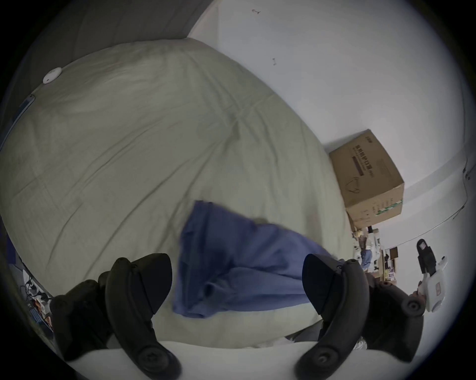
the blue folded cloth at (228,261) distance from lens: 18.2 centimetres
